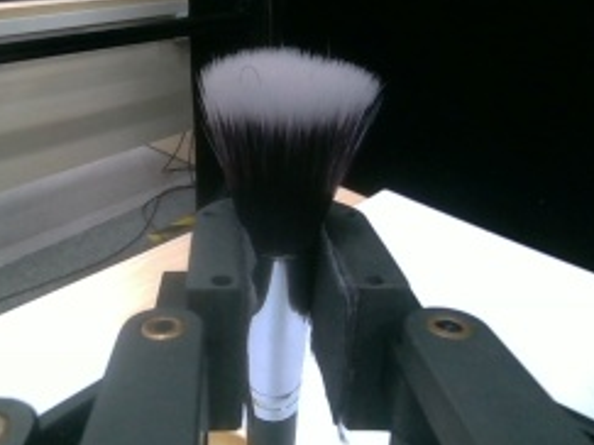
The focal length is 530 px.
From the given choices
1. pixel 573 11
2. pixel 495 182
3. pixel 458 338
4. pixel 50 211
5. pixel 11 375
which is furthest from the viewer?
pixel 50 211

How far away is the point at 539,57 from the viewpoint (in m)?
1.058

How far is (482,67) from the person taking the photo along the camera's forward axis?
1.135 m

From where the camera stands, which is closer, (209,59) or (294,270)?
(294,270)

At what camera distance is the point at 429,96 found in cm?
123.9

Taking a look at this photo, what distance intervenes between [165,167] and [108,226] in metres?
0.426

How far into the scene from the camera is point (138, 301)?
0.461 metres

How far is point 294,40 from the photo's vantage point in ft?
4.742

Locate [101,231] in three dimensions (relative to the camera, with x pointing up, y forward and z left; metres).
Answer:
(-0.031, 1.826, 0.701)

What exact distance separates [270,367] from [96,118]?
1669 mm

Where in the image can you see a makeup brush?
(284, 179)

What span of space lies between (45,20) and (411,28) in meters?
0.913

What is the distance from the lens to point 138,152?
2.107 metres

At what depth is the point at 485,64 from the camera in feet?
3.714

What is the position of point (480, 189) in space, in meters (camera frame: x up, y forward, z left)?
(0.073, 1.218, -0.393)

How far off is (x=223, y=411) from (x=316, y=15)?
144.5 centimetres

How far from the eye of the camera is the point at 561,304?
1.625ft

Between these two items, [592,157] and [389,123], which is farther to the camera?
[389,123]
